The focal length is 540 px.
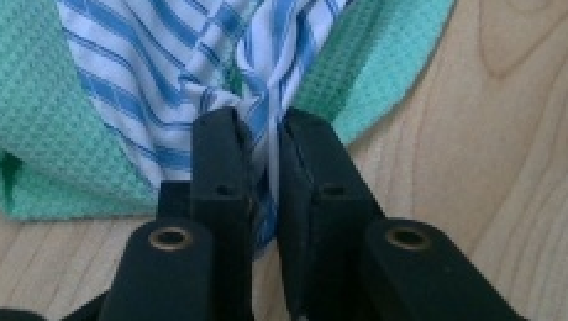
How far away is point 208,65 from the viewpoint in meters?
0.110

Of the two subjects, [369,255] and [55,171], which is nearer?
[369,255]

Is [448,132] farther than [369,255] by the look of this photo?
Yes

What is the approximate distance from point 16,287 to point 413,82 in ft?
0.349

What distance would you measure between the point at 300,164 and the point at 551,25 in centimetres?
9.2

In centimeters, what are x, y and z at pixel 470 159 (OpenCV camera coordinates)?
(4.2, -0.1, 13.1)

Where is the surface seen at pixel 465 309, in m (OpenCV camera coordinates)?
(0.019, 0.016, 0.063)

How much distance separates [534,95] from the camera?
13.6 cm

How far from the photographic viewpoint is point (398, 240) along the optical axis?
7.6 cm

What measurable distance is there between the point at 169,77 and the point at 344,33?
0.040 m

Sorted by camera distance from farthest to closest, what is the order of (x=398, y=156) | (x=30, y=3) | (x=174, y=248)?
(x=398, y=156)
(x=30, y=3)
(x=174, y=248)

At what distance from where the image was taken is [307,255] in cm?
7.9

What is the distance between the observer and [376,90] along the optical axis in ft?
0.391

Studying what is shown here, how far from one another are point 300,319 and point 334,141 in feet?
0.094

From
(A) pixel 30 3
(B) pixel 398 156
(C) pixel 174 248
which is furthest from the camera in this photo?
(B) pixel 398 156

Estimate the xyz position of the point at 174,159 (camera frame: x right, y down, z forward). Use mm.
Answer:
(-22, 0, 107)

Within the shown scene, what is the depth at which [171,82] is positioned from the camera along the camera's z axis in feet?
0.365

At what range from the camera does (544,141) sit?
133 millimetres

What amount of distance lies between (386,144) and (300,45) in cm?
3.9

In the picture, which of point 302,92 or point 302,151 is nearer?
point 302,151

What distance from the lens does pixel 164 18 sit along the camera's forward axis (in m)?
0.113

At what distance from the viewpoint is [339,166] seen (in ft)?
0.276
